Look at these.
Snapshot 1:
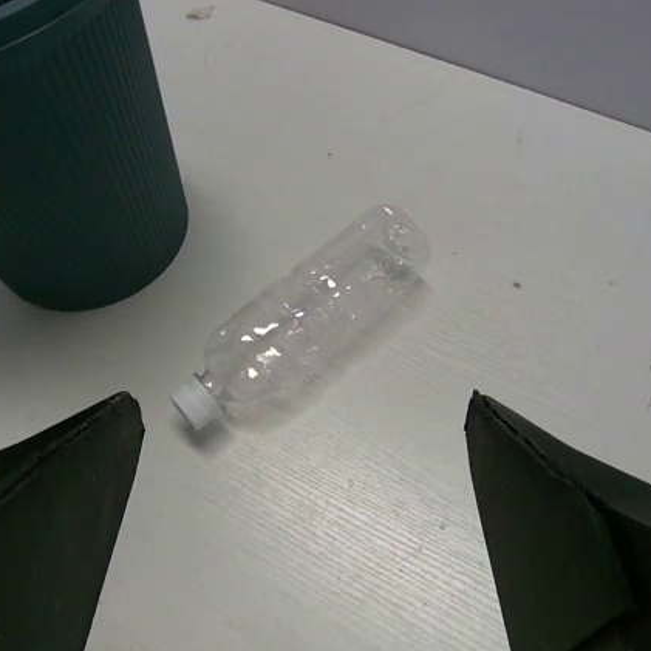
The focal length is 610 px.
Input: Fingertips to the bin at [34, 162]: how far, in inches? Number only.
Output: 10.9
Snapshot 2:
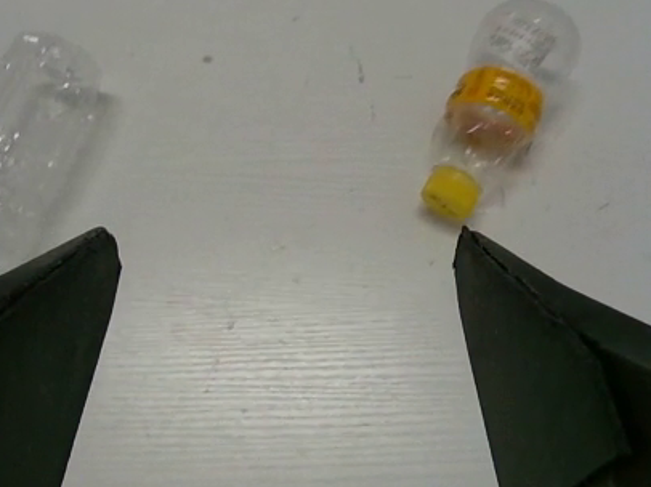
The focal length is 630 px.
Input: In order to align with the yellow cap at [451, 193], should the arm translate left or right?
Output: right
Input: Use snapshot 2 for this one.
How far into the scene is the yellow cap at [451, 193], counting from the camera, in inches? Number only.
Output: 14.5
